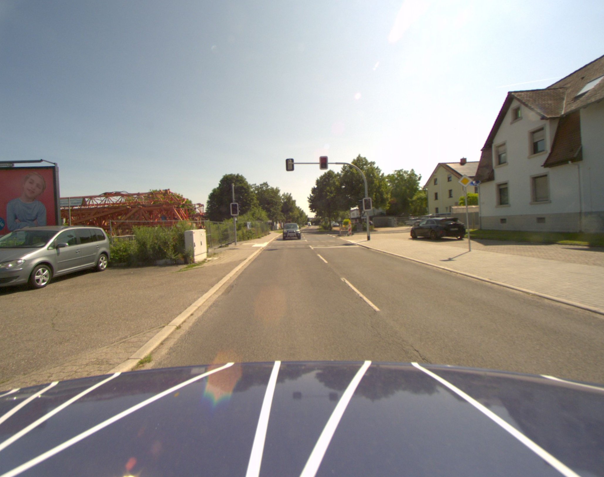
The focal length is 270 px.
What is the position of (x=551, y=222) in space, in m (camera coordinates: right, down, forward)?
(15.22, -1.03, 17.95)

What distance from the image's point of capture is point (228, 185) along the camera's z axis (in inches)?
2445

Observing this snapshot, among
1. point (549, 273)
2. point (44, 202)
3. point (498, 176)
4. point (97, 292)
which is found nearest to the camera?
point (97, 292)

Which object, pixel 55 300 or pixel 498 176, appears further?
pixel 498 176

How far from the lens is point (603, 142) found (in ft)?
48.1

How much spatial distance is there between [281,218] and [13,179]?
2585 inches

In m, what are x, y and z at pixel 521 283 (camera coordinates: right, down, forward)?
(5.52, 1.11, 7.38)

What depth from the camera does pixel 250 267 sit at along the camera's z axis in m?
10.7

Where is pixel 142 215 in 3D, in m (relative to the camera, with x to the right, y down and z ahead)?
(-9.26, -1.33, 14.53)

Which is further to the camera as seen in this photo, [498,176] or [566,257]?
[498,176]

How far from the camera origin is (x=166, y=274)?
9062 millimetres

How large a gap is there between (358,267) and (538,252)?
7825mm

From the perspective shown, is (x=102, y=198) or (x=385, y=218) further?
(x=385, y=218)

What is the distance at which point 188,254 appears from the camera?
1069 cm

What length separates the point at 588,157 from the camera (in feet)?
50.9

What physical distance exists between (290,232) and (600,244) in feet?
64.6

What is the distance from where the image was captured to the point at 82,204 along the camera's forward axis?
14.9 meters

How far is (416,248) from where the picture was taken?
15.9m

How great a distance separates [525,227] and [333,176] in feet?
116

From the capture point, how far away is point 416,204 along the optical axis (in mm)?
59449

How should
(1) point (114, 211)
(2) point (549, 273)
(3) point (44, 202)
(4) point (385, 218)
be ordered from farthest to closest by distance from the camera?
(4) point (385, 218) → (1) point (114, 211) → (3) point (44, 202) → (2) point (549, 273)

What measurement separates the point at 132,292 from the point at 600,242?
62.8 ft

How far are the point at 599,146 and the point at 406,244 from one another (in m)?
10.3
